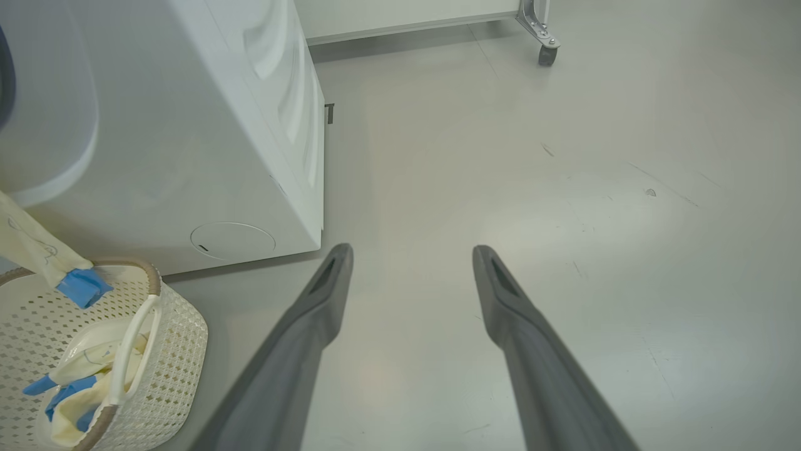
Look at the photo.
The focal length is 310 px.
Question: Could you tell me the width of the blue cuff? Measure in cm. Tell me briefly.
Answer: 4.1 centimeters wide.

